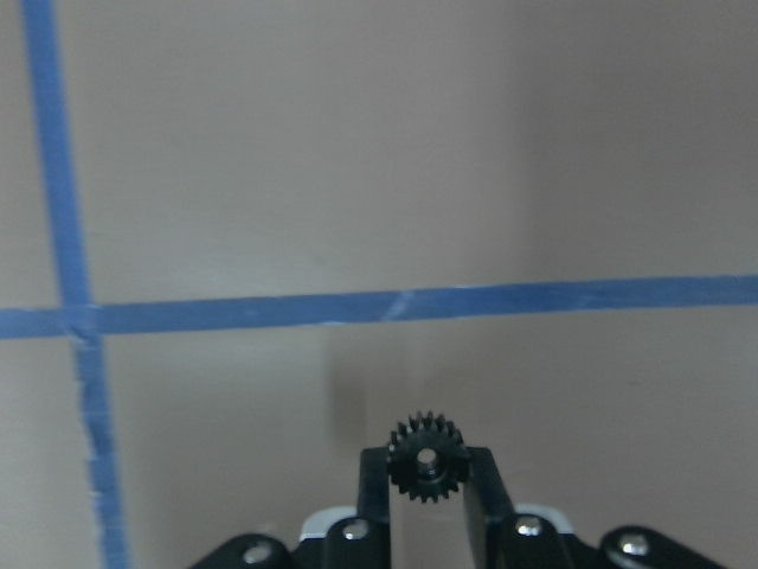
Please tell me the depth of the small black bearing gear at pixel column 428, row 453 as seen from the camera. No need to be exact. 15cm
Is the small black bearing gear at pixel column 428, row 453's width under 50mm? yes
